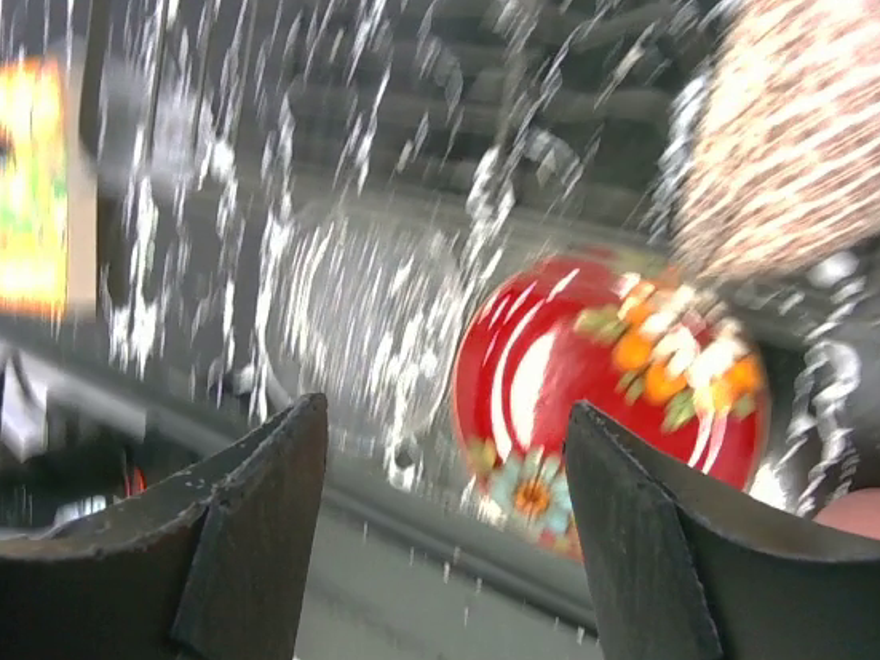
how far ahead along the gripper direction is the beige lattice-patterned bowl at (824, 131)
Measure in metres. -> 0.131 m.
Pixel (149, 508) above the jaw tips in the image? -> No.
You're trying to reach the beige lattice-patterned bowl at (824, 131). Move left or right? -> It's right for the beige lattice-patterned bowl at (824, 131).
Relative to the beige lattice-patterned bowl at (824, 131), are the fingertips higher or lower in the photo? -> The fingertips are lower in the photo.
